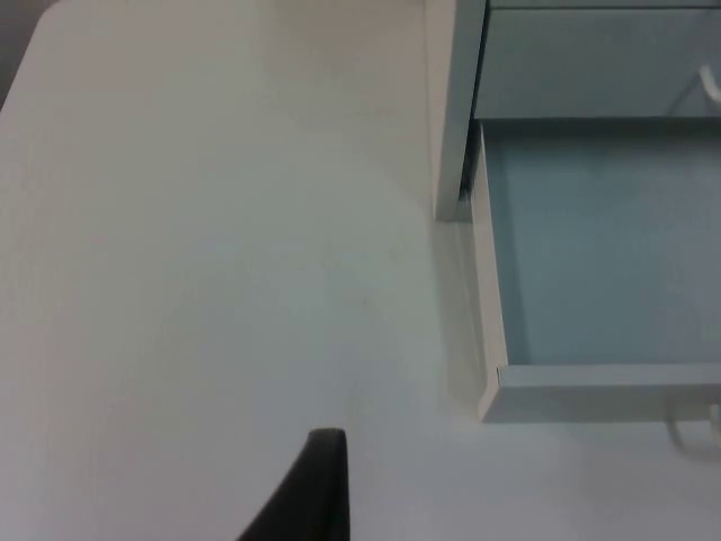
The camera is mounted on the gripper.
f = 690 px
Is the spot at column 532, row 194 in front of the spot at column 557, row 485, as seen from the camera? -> No
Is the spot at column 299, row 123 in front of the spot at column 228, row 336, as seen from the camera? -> No
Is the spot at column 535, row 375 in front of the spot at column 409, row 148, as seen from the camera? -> Yes
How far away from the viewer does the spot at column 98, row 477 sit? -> About 403 millimeters
